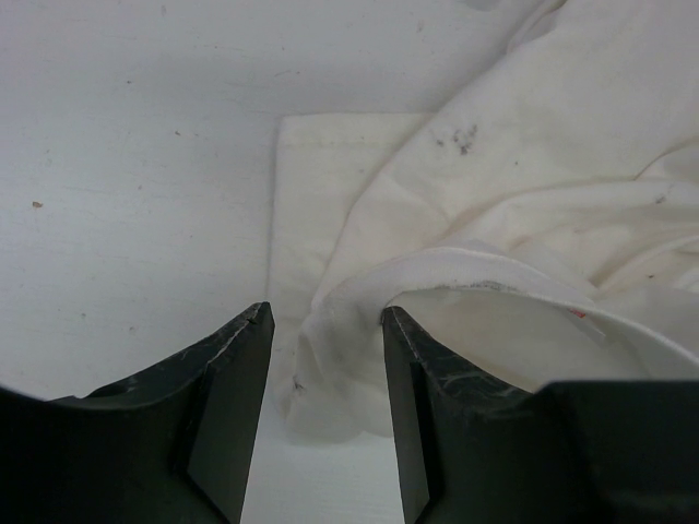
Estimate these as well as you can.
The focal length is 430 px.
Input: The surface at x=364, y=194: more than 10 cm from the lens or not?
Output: Yep.
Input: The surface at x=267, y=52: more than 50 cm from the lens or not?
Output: Nope.
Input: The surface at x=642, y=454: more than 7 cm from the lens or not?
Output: Nope.
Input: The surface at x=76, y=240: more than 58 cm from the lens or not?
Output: Nope.
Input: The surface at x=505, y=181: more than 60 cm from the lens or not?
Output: Nope.
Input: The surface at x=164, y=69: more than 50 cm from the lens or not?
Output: Nope.
